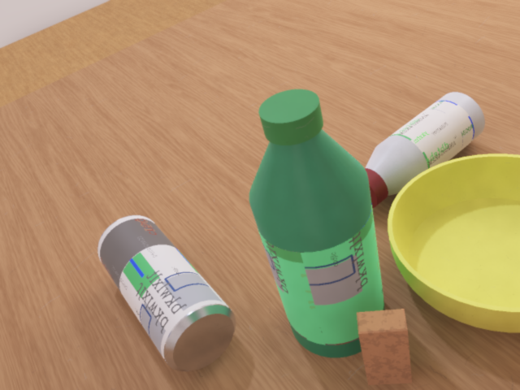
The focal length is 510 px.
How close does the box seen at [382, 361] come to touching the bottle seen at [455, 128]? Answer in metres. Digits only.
0.126
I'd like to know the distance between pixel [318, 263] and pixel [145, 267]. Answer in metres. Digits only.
0.143
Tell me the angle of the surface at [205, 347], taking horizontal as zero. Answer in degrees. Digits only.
90
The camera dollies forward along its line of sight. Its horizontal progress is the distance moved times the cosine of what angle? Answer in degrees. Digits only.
39
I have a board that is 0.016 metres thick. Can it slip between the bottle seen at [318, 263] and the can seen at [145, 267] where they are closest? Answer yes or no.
Yes
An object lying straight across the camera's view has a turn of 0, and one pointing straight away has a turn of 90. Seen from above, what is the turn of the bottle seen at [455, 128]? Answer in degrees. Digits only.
38
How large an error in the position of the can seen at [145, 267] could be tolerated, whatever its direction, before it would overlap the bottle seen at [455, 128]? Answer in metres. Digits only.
0.142
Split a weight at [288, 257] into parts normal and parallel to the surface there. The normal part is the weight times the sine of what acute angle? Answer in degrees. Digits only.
0
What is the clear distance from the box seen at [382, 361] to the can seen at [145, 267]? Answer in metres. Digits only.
0.086
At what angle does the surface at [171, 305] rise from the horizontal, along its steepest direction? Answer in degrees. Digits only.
10
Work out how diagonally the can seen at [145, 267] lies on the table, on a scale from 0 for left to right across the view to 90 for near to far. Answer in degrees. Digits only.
55
